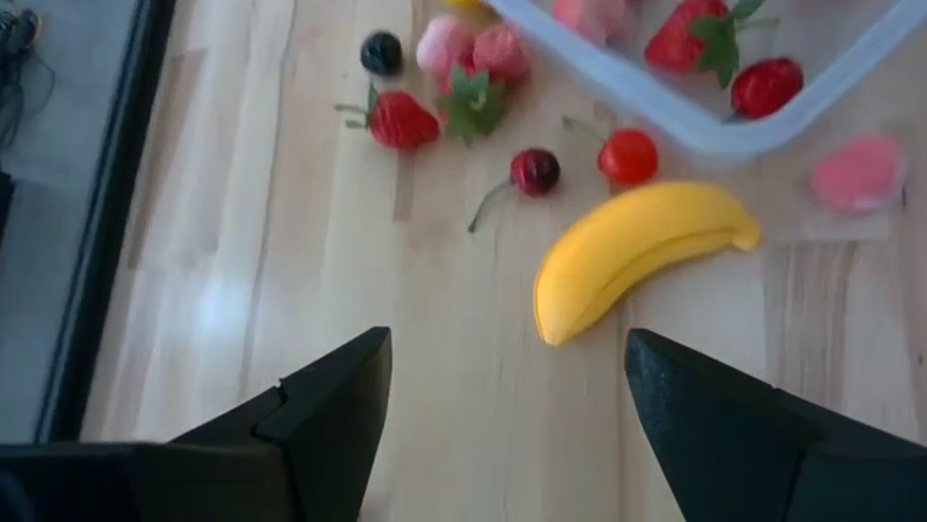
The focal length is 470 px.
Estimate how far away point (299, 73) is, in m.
0.312
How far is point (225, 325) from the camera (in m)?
0.288
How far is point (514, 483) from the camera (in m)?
0.206
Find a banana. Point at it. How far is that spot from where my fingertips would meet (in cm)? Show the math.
Where the fingertips would meet: at (511, 346), depth ≈ 11.0 cm
Banana: at (671, 222), depth ≈ 17.8 cm
Forward = object depth − fingertip depth = 17.8 − 11.0 = 6.8 cm
Right of the fingertips ≈ 6.8 cm
Down from the fingertips ≈ -3.5 cm
Total distance = √(forward² + right² + down²) = √(6.8² + 6.8² + (-3.5)²) = 10.2 cm
